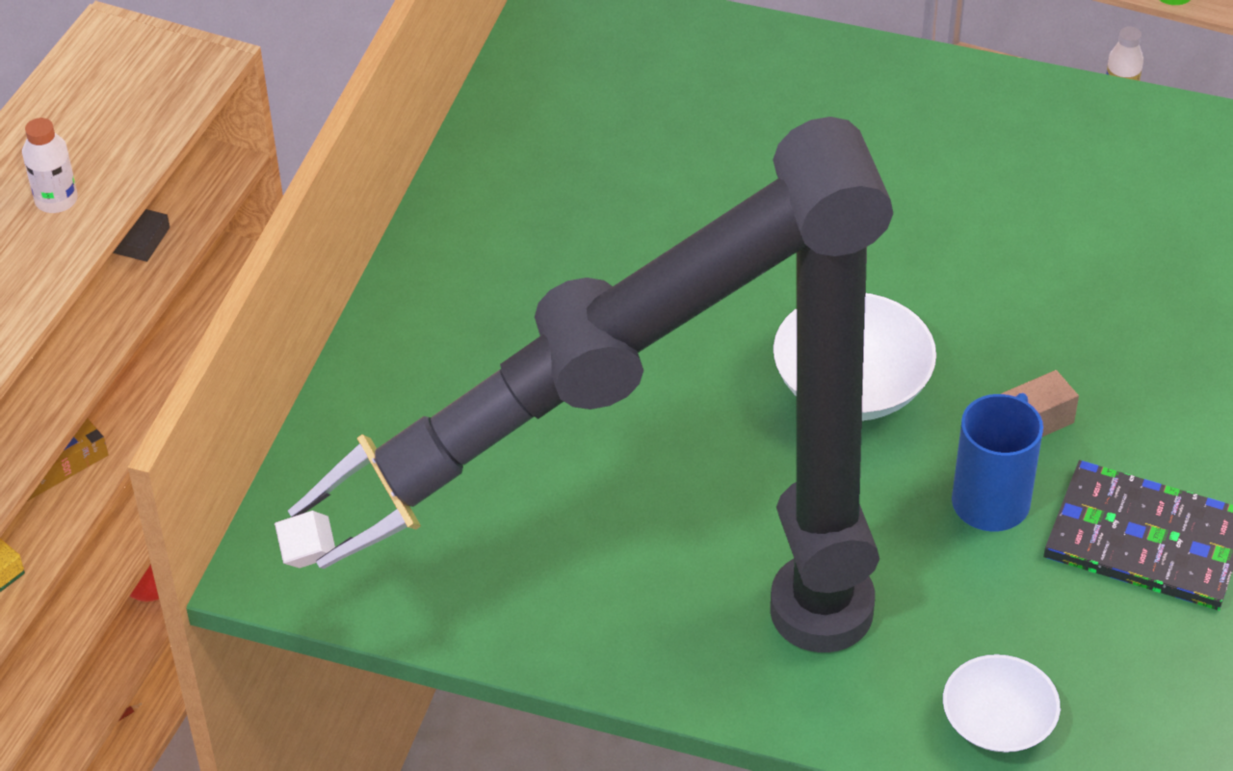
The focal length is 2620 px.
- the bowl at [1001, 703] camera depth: 2.39m
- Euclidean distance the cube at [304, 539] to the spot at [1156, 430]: 0.91m
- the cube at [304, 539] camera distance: 2.19m
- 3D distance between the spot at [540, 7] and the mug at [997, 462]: 0.91m
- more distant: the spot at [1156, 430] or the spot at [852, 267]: The spot at [1156, 430]
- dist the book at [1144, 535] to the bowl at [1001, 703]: 0.24m
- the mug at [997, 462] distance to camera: 2.45m
